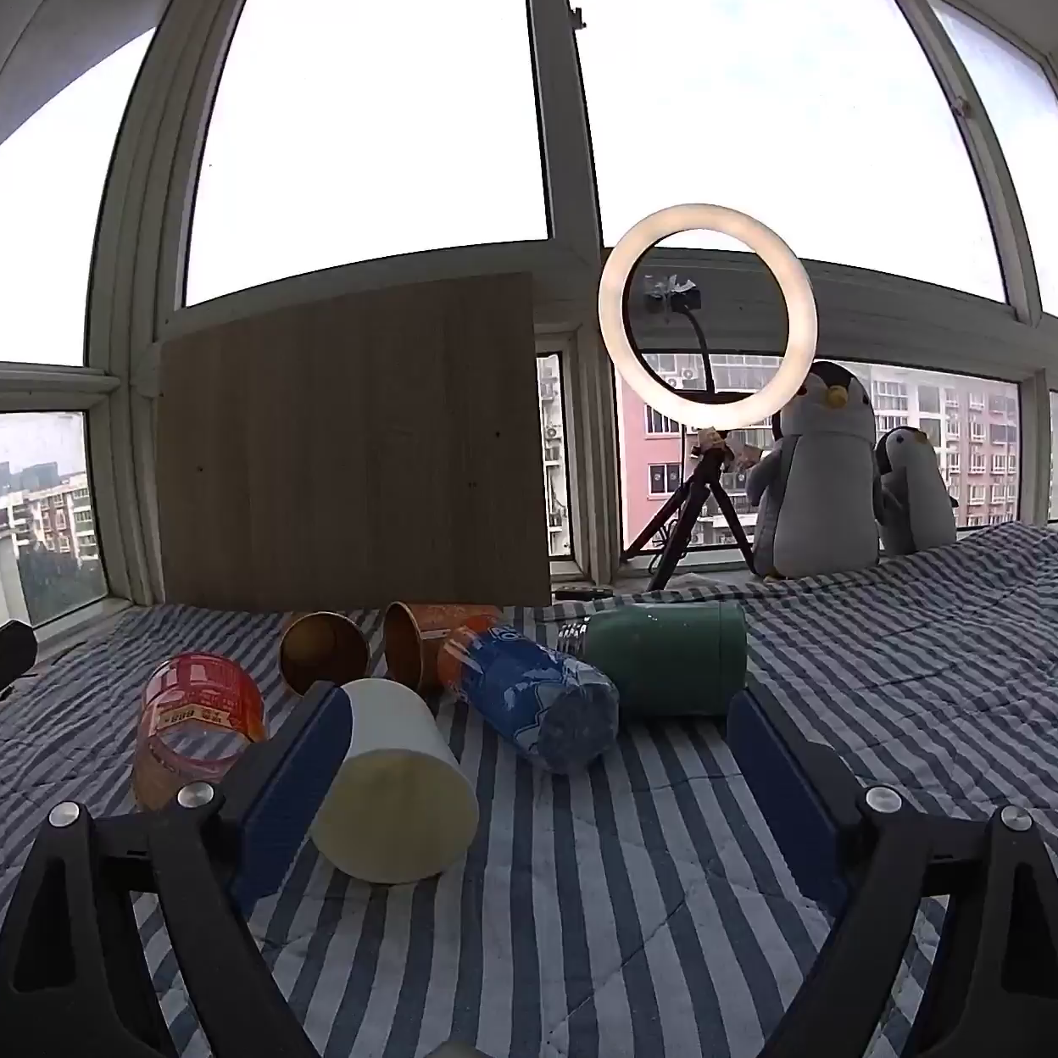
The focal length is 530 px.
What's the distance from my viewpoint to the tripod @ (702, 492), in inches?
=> 23.5
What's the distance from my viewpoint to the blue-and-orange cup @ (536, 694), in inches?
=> 10.7
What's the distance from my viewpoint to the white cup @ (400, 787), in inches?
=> 7.6
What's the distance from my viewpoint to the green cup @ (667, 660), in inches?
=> 12.4
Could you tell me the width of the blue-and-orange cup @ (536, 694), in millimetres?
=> 61
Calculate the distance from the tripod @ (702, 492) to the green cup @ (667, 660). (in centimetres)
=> 33.2
